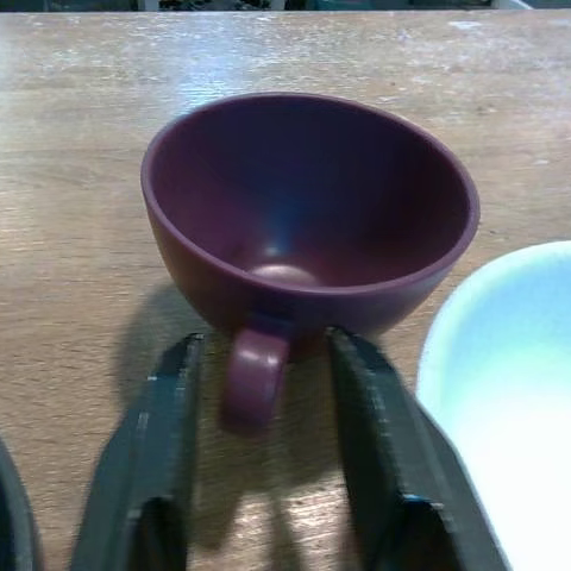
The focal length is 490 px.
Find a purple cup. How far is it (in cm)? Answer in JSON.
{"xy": [307, 202], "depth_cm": 18.1}
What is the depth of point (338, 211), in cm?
18.1
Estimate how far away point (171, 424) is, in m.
0.076
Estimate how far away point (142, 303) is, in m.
0.195
